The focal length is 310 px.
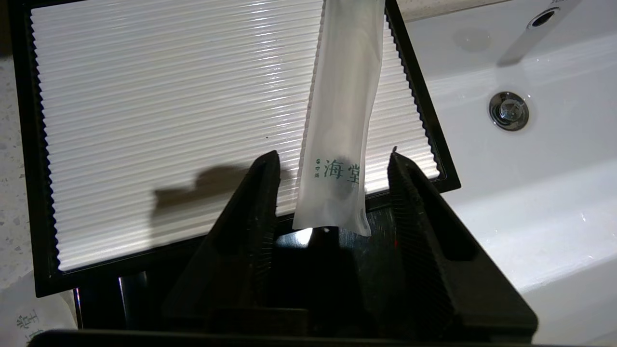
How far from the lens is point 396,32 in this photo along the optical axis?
19.0 cm

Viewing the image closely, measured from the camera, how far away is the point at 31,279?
0.185 m

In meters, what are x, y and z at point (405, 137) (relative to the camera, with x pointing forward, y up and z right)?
(0.177, 0.022, 0.055)

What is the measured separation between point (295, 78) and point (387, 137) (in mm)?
62

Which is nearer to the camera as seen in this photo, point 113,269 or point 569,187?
point 113,269

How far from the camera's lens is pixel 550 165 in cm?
41.0

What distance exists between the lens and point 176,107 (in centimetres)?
16.8

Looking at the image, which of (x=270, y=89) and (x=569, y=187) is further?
(x=569, y=187)

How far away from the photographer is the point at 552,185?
1.325 ft

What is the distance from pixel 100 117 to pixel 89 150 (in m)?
0.018

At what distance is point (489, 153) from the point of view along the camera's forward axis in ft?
1.338

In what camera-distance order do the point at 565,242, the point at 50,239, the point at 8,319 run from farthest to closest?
the point at 565,242 > the point at 8,319 > the point at 50,239

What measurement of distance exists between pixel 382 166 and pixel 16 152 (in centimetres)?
25.5

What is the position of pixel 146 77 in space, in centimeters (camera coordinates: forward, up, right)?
(17.1, 5.4, -8.9)

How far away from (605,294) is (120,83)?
1.709 feet

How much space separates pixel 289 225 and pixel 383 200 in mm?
52

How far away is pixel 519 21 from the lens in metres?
0.325

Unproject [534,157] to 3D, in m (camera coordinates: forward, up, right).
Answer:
(0.412, 0.024, 0.301)

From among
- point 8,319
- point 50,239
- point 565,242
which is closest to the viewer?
point 50,239

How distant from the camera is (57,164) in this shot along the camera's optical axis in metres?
0.158

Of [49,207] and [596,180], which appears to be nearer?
[49,207]

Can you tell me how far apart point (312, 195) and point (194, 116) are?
3.04 inches

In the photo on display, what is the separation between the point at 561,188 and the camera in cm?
40.3
